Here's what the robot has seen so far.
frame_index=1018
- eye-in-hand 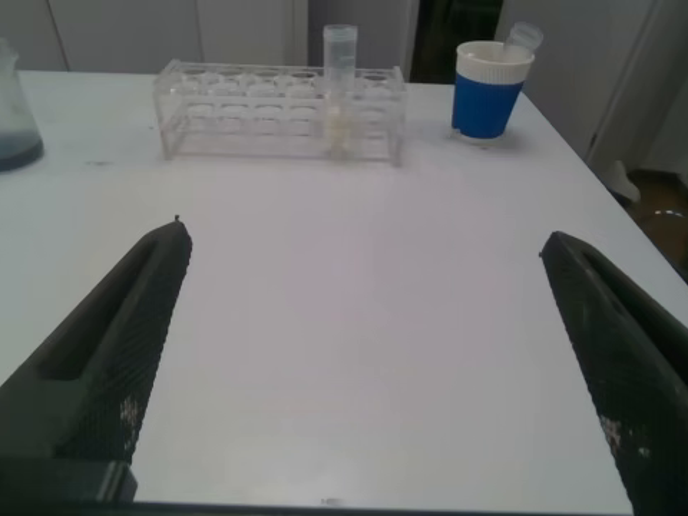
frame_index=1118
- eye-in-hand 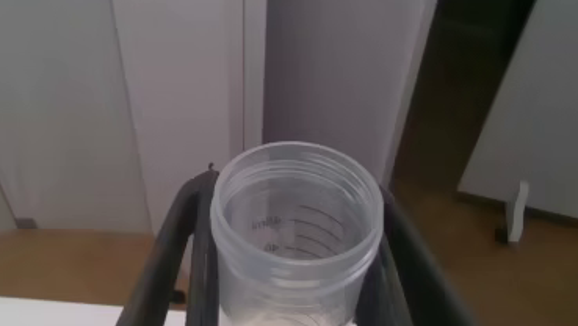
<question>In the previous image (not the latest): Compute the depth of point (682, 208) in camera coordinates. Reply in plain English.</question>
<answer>The depth of point (682, 208) is 1.718 meters.</answer>
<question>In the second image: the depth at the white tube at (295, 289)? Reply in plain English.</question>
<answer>The distance from the camera to the white tube at (295, 289) is 0.094 meters.</answer>
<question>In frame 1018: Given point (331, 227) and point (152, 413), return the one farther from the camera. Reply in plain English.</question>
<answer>In terms of distance to the camera, between point (331, 227) and point (152, 413) the larger belongs to point (331, 227).</answer>
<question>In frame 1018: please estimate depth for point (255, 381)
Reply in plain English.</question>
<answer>Relative to the camera, point (255, 381) sits at a depth of 0.263 meters.</answer>
